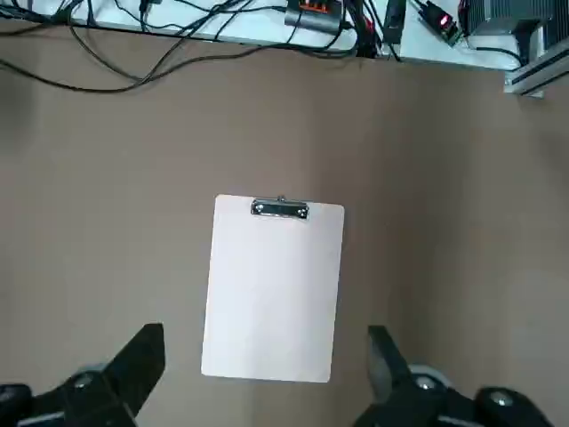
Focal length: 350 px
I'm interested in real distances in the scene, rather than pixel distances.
**Question:** How much distance lies between pixel x=169, y=124 and pixel x=105, y=378, point to point?
**Answer:** Roughly 55.2 centimetres

**Question:** Has pixel x=208, y=348 got more than 30 centimetres of space between it and the camera? True or false?
**Answer:** True

**Question:** How far does pixel x=105, y=378 lie from the point of view of this shot?
**Answer:** Roughly 9.9 centimetres

**Question:** Looking at this photo, what's the depth of pixel x=212, y=256?
**Answer:** Roughly 59.1 centimetres

**Question:** Please verify whether the lens is less than 46 centimetres from pixel x=148, y=111. True or false?
**Answer:** False

